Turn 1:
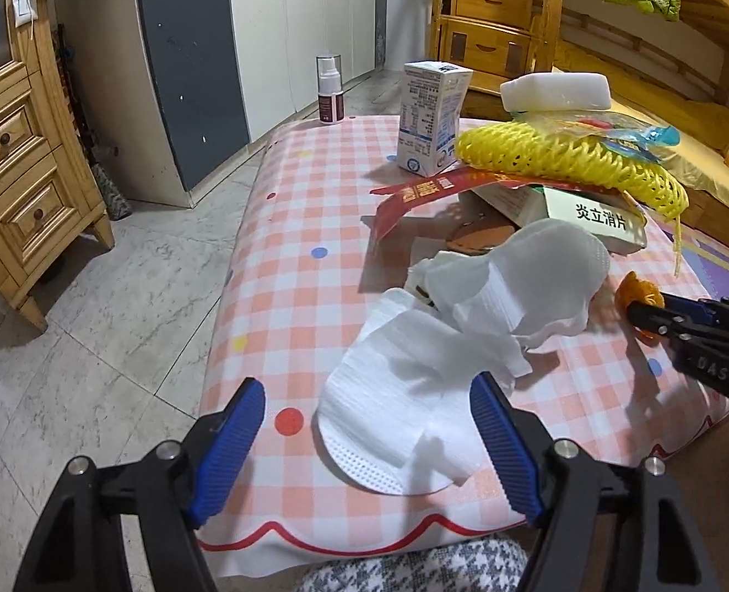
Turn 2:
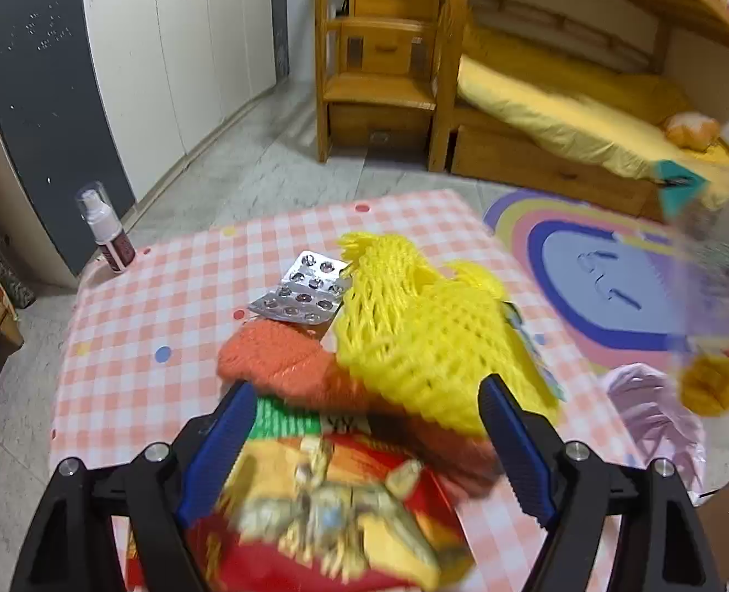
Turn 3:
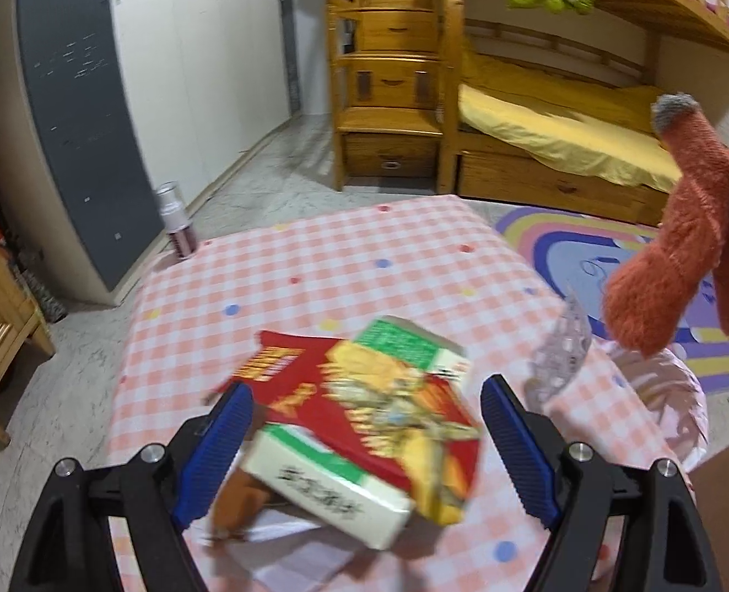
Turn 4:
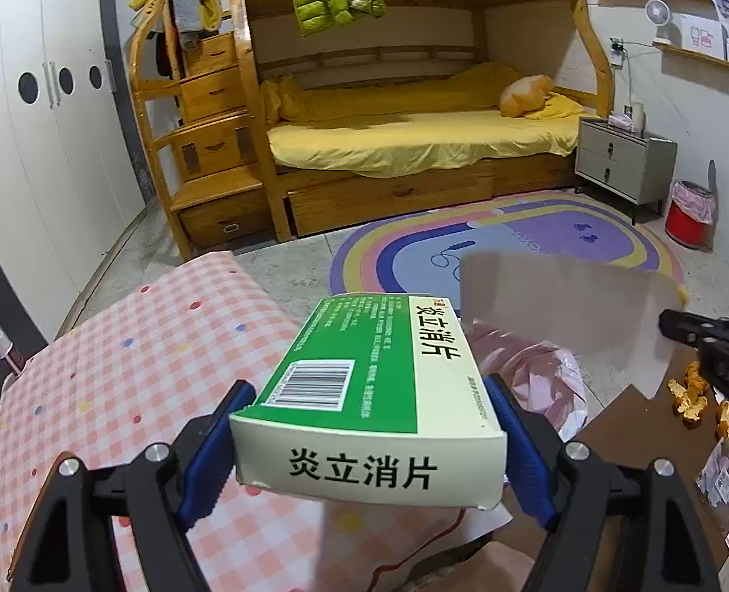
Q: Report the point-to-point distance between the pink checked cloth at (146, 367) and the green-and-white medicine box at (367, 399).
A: 0.305 m
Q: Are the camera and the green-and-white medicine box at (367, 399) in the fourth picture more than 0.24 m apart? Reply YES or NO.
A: NO
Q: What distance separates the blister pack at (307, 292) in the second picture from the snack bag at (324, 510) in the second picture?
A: 0.177 m
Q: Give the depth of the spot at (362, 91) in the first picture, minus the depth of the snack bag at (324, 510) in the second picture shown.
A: 1.751 m
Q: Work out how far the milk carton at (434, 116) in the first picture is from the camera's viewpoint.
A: 0.257 m
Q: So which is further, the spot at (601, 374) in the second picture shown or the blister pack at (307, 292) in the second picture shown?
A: the spot at (601, 374) in the second picture shown
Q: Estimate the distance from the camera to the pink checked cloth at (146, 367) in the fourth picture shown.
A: 0.295 m
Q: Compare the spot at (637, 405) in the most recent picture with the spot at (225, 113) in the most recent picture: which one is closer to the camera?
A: the spot at (637, 405) in the most recent picture
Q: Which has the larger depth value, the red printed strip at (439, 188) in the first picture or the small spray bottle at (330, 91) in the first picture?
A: the small spray bottle
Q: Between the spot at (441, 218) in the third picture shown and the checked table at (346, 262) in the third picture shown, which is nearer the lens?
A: the checked table at (346, 262) in the third picture shown
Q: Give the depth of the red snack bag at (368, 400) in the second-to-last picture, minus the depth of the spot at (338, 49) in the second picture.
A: -0.993 m
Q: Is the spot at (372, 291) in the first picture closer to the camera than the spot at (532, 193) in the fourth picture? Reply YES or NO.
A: YES
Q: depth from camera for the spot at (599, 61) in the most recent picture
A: 1.270 m
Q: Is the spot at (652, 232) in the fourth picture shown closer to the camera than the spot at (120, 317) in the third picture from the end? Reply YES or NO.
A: NO
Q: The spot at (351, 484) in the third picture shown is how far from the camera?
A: 0.138 m
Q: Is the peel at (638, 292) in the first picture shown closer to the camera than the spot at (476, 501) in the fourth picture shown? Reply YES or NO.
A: NO
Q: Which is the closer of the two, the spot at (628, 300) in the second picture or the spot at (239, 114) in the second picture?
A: the spot at (628, 300) in the second picture
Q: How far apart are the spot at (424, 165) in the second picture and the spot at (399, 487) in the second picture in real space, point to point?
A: 1.305 m
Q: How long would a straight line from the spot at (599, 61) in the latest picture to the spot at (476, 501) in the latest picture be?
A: 2.310 m
